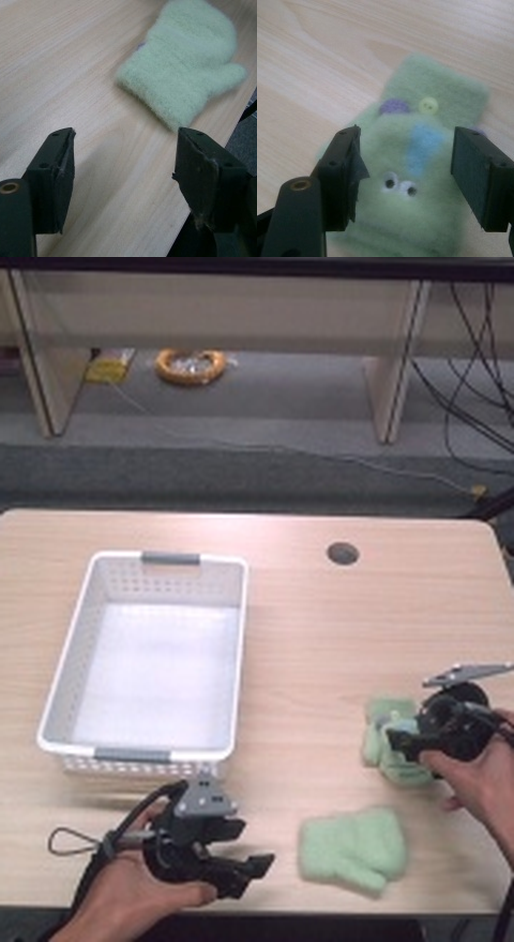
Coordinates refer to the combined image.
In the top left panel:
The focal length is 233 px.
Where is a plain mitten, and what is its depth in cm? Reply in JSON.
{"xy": [184, 64], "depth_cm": 16.0}
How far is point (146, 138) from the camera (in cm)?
15.2
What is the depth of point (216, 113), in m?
0.177
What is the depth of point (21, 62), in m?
0.155
